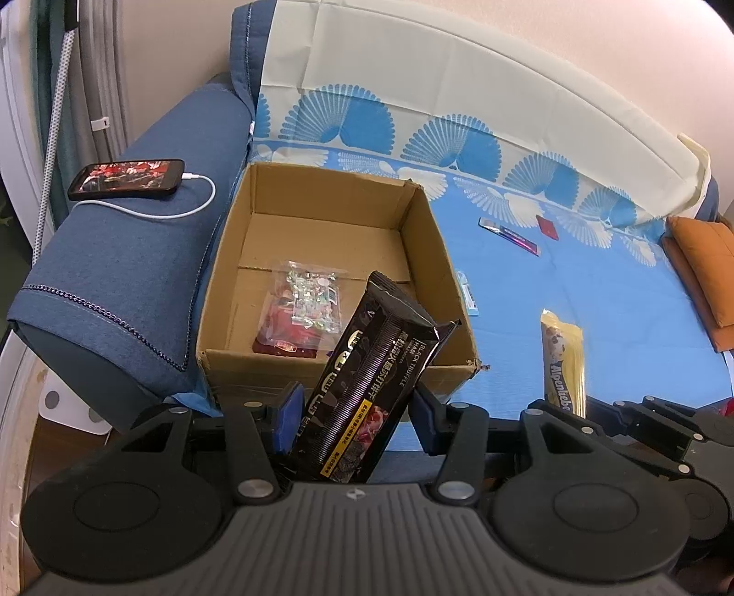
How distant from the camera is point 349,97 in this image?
67.1 centimetres

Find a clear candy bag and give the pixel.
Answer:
(308, 302)

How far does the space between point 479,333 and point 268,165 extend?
0.428 m

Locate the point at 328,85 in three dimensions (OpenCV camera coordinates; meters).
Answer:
(-0.069, -0.494, 0.646)

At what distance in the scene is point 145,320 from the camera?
0.293 m

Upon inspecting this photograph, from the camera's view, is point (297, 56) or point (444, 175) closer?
point (297, 56)

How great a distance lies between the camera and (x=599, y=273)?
2.354ft

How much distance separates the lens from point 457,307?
390mm

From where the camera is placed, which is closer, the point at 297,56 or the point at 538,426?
the point at 538,426

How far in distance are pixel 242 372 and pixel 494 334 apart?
0.405m

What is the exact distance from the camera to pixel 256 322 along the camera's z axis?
0.427 m

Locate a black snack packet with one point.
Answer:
(372,366)

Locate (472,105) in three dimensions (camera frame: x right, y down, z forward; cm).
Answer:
(27.4, -48.7, 69.2)

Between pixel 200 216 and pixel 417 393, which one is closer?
pixel 417 393

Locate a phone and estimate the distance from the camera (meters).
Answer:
[126,178], 0.337 meters

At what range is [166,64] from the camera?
2.247 feet

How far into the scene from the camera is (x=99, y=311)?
252mm

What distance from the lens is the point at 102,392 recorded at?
0.992ft

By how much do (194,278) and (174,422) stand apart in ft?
1.186

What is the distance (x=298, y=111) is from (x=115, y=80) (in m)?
0.608

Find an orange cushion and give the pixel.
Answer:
(705, 271)

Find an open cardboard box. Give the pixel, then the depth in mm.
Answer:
(440, 256), 448 mm
